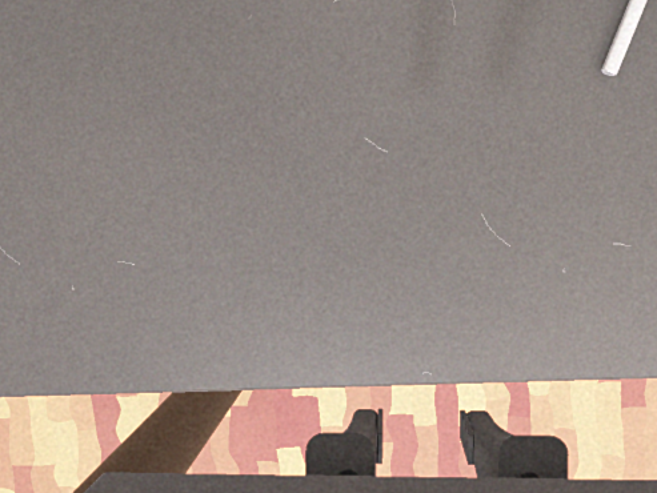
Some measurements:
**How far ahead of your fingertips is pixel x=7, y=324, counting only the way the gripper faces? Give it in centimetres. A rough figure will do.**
10 centimeters

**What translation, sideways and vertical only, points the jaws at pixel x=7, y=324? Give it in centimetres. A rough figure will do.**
19 centimeters to the left, 0 centimeters up

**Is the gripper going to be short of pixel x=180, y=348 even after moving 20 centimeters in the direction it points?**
no

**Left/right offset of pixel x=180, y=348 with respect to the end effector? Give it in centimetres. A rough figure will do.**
10 centimeters to the left

